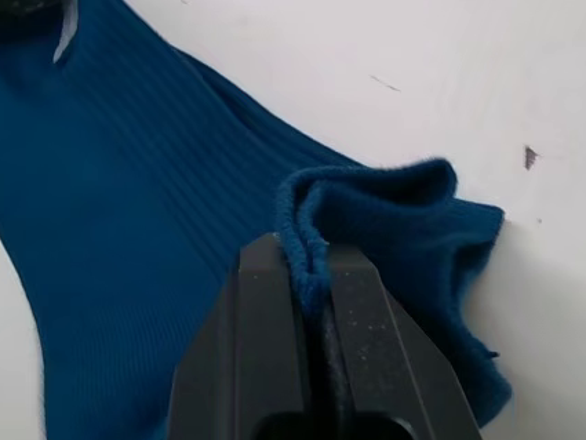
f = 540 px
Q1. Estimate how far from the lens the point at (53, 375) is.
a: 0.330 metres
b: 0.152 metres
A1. b: 0.152 metres

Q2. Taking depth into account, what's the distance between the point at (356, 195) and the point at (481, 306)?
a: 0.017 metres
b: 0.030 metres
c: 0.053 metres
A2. c: 0.053 metres

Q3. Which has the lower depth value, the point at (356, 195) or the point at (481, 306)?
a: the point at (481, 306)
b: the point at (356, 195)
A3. b: the point at (356, 195)

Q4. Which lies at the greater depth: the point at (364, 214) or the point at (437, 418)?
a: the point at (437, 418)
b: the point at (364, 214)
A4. b: the point at (364, 214)

